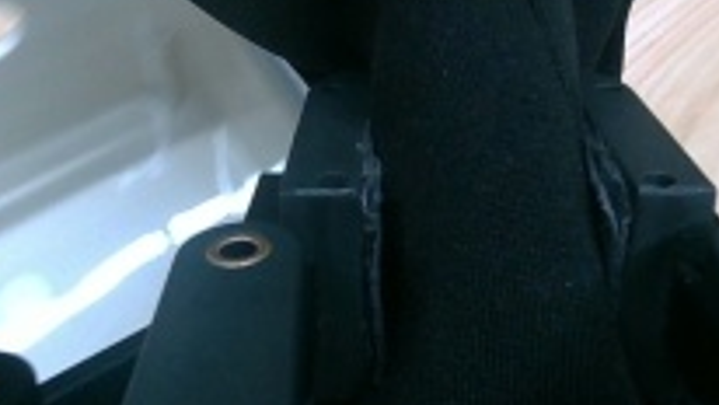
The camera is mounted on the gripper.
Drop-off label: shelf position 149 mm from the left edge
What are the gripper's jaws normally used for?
Grasping and holding objects

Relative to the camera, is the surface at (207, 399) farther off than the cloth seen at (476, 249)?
no

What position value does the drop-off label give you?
The label gives 149 mm.

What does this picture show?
It shows a close-up of black gripper parts on either side of a dark piece of fabric, with a shiny surface on the left and wood grain on the right.

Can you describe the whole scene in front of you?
Dark fabric runs up the middle of the view between black gripper parts, one of which has a copper-coloured ring around a hole. On the left is a shiny, pale grey surface with bright reflections, and a light wood-grain surface shows at the upper right.

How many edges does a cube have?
Twelve edges

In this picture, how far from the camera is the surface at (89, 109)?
about 27.4 cm

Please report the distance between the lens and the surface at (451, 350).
about 8.7 cm

